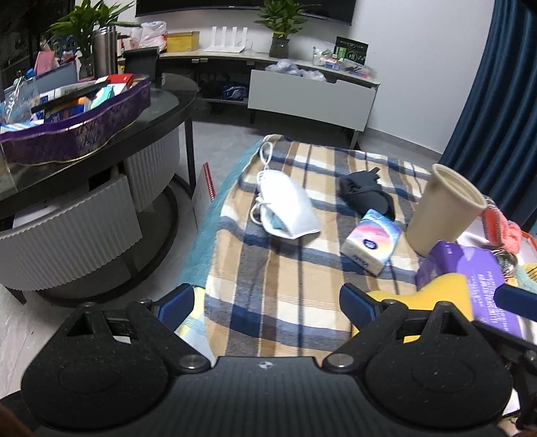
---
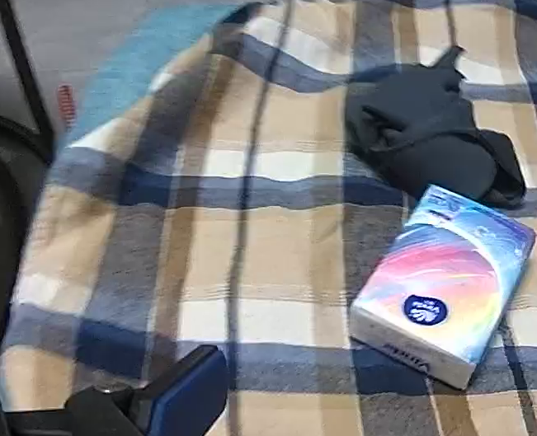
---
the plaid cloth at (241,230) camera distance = 24.0 cm
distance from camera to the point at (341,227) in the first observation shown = 26.4 cm
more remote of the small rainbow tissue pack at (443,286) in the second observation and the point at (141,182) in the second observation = The point at (141,182) in the second observation
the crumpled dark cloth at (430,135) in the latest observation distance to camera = 22.6 cm
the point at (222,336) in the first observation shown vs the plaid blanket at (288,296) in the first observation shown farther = The plaid blanket at (288,296) in the first observation shown
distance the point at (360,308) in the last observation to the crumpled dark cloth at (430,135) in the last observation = 7.7 cm
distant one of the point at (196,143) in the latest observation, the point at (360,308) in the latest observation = The point at (196,143) in the latest observation
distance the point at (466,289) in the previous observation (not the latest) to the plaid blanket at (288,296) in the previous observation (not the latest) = 13.8 cm
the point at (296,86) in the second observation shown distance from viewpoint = 29.3 cm
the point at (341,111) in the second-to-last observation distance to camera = 91.7 cm
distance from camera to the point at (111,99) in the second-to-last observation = 20.3 cm
